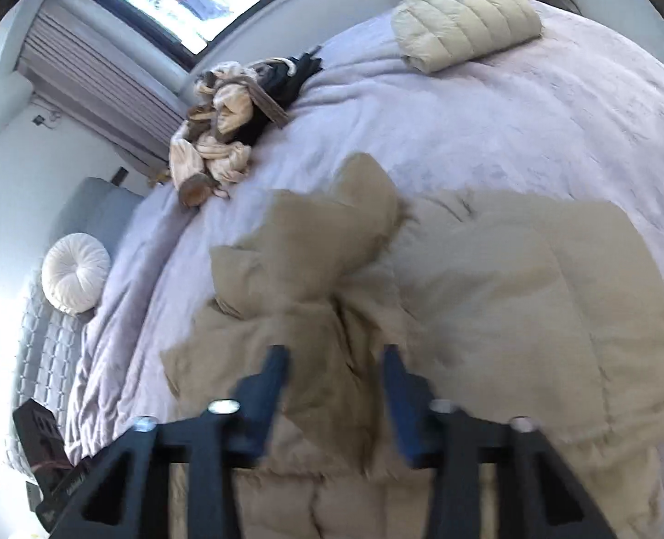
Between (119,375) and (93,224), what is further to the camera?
(93,224)

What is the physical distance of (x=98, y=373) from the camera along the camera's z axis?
0.599 metres

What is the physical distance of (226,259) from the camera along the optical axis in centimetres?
31.0

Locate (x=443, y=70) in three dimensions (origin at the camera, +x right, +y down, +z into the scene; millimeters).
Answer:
(173, -314, 338)

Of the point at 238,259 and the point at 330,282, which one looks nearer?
the point at 330,282

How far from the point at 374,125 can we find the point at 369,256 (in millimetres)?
255

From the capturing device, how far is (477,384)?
136mm

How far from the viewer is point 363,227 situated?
215 millimetres

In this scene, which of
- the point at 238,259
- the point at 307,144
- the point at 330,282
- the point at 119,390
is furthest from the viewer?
the point at 119,390

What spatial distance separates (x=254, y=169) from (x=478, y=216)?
1.642 ft

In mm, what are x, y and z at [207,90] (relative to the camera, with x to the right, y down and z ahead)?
(-372, -545, 668)

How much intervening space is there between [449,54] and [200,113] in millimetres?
714

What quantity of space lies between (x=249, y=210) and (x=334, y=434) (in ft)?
1.370

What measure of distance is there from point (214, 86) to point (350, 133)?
55.6 cm

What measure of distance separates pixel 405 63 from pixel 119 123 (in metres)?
2.001

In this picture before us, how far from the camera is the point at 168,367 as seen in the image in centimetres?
31.9

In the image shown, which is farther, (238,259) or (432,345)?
(238,259)

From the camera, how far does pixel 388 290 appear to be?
19.7cm

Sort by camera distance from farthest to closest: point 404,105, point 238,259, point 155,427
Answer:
point 404,105, point 238,259, point 155,427

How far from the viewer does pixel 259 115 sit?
1.950 feet

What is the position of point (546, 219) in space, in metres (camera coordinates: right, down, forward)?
(0.151, -0.037, 0.156)

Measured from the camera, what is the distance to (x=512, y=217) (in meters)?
0.174

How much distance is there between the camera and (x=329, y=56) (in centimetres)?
67.9
